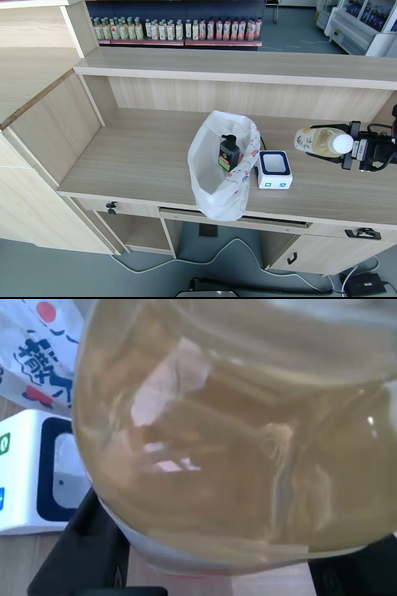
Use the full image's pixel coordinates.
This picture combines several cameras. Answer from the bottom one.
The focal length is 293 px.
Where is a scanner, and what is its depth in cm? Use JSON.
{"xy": [22, 483], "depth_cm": 20.7}
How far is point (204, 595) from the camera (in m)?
0.423
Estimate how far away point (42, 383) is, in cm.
26.4
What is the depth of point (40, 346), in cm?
23.6
